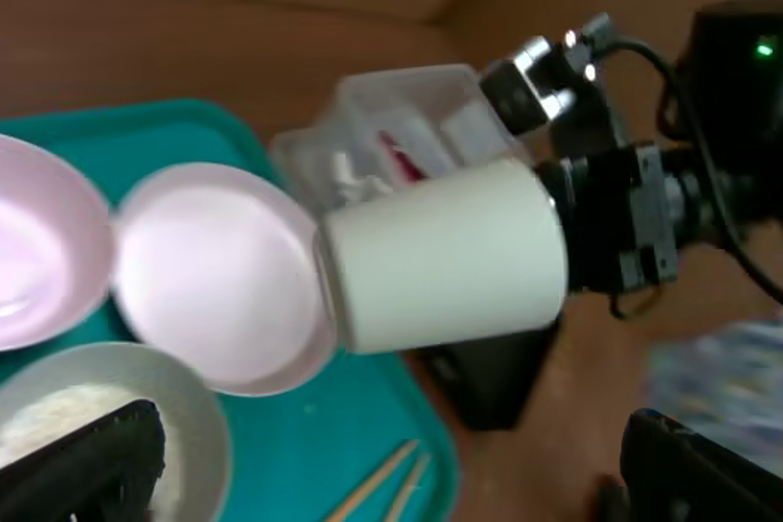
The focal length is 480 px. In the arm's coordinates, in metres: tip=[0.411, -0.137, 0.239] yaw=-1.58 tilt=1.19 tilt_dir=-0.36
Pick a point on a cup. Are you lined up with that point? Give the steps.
Cup: at (447, 278)
Going straight down, the gripper lands at: (83, 521)
Gap right in the picture ≈ 0.053 m
Gap up in the picture ≈ 0.070 m
Picture right, in the arm's axes = (cos(yaw), sin(yaw)) = (cos(-1.58), sin(-1.58)) = (-0.009, -1.000)
Picture up, in the arm's axes = (-sin(yaw), cos(yaw)) = (1.000, -0.009)
Move = gap right * picture right + gap up * picture up = 0.053 * (-0.009, -1.000) + 0.070 * (1.000, -0.009) = (0.070, -0.054) m
Goal = tip + move = (0.411, -0.137) + (0.070, -0.054) = (0.481, -0.191) m
Distance to move = sqrt(0.070^2 + (-0.054)^2) = 0.088 m
Lined up (within 0.02 m)? 0.088 >= 0.02, so no
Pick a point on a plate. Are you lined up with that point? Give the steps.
Plate: at (223, 278)
Going straight down, the gripper lands at: (83, 521)
Gap right in the picture ≈ 0.042 m
Gap up in the picture ≈ 0.167 m
Picture right, in the arm's axes = (cos(yaw), sin(yaw)) = (cos(-1.58), sin(-1.58)) = (-0.009, -1.000)
Picture up, in the arm's axes = (-sin(yaw), cos(yaw)) = (1.000, -0.009)
Move = gap right * picture right + gap up * picture up = 0.042 * (-0.009, -1.000) + 0.167 * (1.000, -0.009) = (0.167, -0.044) m
Goal = tip + move = (0.411, -0.137) + (0.167, -0.044) = (0.578, -0.181) m
Distance to move = sqrt(0.167^2 + (-0.044)^2) = 0.173 m
Lined up (within 0.02 m)? 0.173 >= 0.02, so no
